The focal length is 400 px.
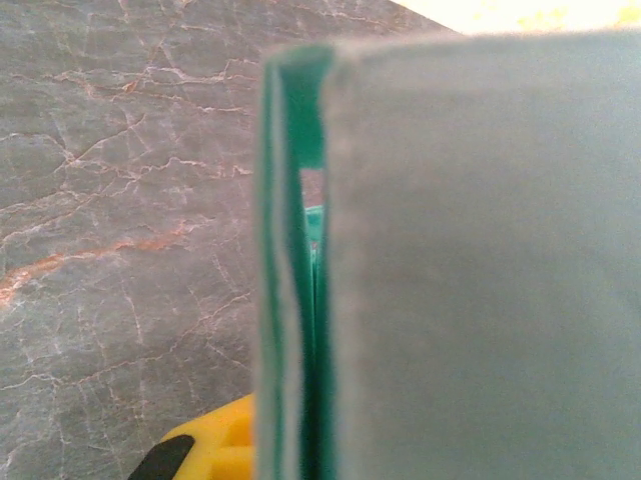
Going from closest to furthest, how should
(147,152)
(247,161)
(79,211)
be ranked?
1. (79,211)
2. (147,152)
3. (247,161)

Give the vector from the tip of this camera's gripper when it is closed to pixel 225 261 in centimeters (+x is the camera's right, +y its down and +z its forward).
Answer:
(-4.8, -2.4, 11.3)

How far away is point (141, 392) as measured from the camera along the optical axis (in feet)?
0.560

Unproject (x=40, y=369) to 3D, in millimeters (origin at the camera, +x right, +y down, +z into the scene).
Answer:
(-111, 52, 157)

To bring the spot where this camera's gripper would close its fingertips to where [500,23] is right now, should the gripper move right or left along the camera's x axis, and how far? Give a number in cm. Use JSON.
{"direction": "right", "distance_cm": 18.1}

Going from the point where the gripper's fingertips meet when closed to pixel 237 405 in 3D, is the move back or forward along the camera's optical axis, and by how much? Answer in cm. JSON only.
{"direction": "back", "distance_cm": 1.9}

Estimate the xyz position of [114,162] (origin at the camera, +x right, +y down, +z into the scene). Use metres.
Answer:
(-0.101, -0.039, 0.196)

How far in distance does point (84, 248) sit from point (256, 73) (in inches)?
5.99

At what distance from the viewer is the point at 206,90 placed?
234 mm

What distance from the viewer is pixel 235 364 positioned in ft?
0.632

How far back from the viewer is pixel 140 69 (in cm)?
21.8

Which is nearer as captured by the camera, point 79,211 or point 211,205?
point 79,211

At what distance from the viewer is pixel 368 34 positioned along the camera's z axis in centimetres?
32.2

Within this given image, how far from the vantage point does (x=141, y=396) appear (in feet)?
0.559

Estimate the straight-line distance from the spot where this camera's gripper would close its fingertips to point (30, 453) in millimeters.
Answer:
130

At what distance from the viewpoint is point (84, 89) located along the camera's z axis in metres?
0.200

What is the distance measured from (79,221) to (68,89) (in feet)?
0.233

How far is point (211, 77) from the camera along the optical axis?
239 millimetres

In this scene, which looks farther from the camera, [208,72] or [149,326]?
[208,72]

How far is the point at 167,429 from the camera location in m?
0.171

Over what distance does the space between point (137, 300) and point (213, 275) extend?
38 millimetres

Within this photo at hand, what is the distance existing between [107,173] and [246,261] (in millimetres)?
81

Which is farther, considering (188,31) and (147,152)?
(188,31)

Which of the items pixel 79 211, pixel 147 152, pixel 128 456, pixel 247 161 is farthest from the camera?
pixel 247 161

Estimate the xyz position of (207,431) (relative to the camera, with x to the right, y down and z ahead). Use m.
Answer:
(-0.018, 0.032, 0.065)

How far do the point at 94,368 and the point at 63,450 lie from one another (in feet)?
0.102
